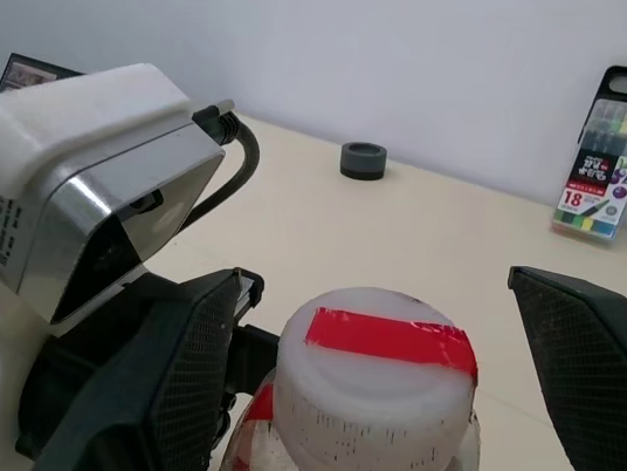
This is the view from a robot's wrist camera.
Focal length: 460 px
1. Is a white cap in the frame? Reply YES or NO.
YES
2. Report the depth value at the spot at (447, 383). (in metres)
Around 0.090 m
